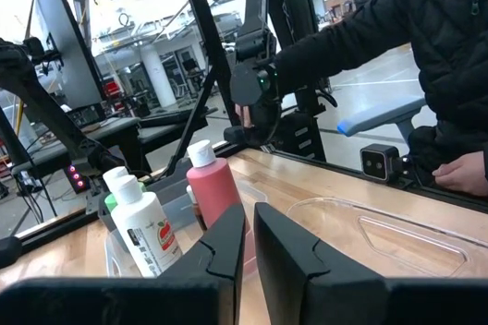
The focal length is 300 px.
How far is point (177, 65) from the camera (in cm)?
369.7
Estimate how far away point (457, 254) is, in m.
0.292
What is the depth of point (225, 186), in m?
0.331
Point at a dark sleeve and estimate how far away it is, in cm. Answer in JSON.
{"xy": [370, 32], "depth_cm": 52.8}
